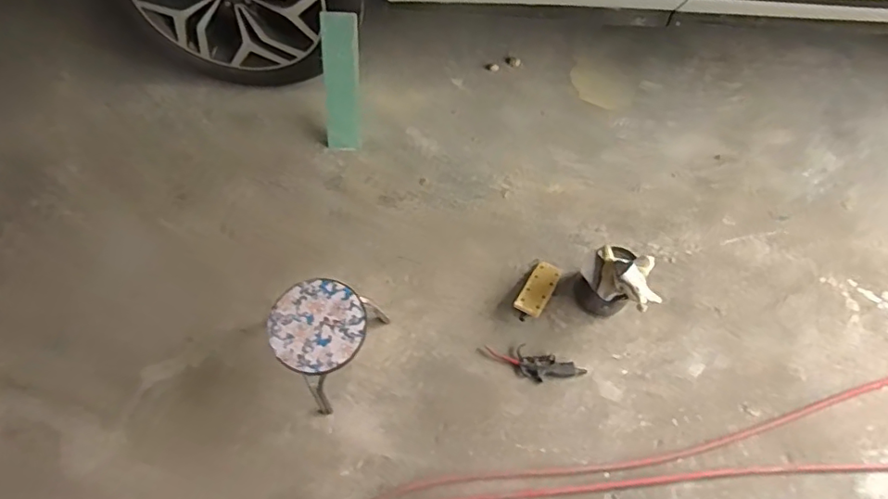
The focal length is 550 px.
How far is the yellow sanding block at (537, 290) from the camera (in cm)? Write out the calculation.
Edges: (552, 264), (521, 321)
True size ≈ 18.4 cm
Size in the image = √((552 - 521)² + (321 - 264)²) = 65 px
Distance = focal length · true size / size in the image = 550 · 18.4 / 65 = 155.7 cm
